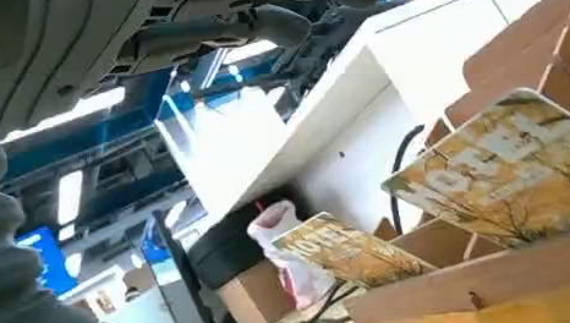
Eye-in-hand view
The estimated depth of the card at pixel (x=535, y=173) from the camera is 12 cm.
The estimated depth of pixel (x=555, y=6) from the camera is 27 cm.
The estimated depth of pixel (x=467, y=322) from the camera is 18 cm.
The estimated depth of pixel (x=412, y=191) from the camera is 14 cm.
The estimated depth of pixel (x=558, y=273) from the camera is 14 cm.
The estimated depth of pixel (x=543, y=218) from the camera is 13 cm.
